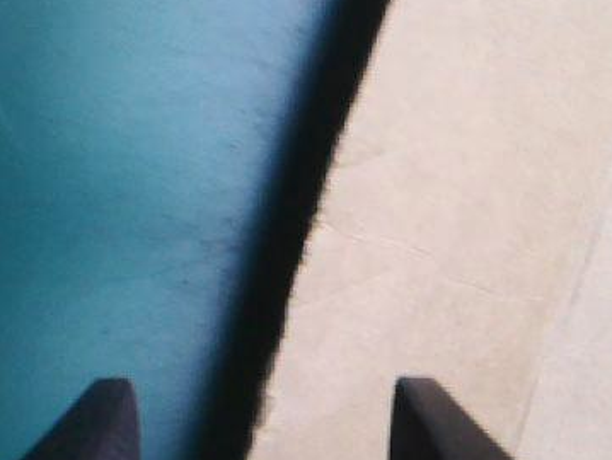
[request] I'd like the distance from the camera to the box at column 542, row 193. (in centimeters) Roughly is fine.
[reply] 26 cm
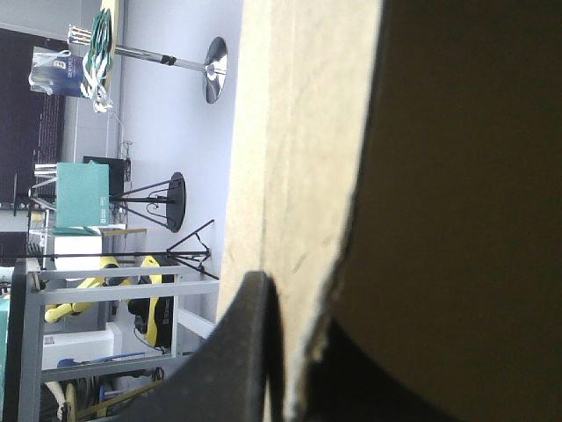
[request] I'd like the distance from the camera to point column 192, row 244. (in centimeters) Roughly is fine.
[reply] 273 cm
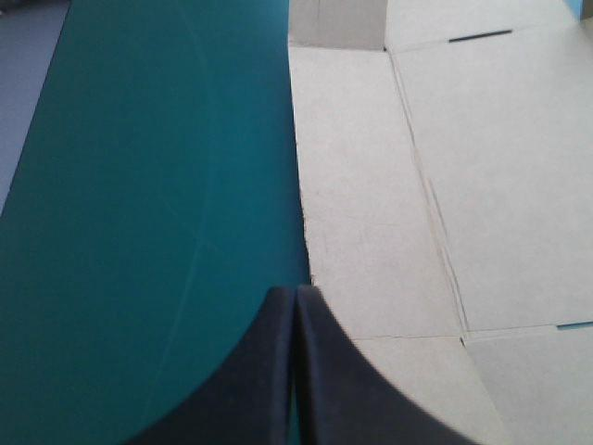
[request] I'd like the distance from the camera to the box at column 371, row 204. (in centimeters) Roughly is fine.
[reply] 37 cm
